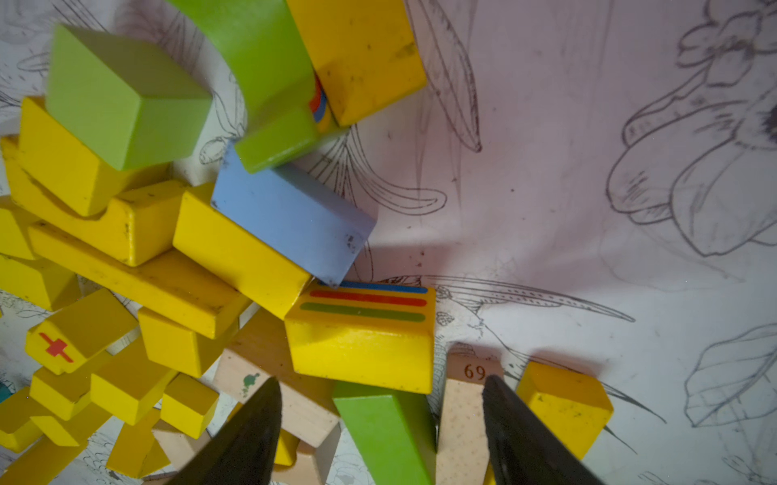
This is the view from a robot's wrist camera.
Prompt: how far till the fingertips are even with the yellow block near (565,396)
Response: Around 1.0 cm

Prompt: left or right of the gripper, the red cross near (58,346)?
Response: Left

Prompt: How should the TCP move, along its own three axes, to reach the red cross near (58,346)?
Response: Left: 17.6 cm, down: 2.7 cm, forward: 4.4 cm

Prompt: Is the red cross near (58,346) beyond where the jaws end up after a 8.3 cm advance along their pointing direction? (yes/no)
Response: No

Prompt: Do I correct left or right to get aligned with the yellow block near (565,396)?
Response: Right

